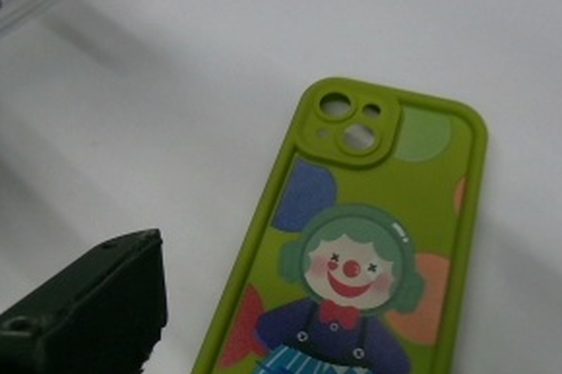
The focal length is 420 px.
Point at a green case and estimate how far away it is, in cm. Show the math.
Position in the image: (322, 371)
Opposite edges: (238, 258), (459, 298)
Span in pixels = sqrt((459 - 238)^2 + (298 - 258)^2) = 225 px
Real span ≈ 7.4 cm
Depth = focal length * real span / span in pixels = 420 * 7.4 / 225 = 13.8 cm
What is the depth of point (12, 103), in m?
0.195
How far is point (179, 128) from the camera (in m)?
0.184
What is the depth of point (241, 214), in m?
0.164
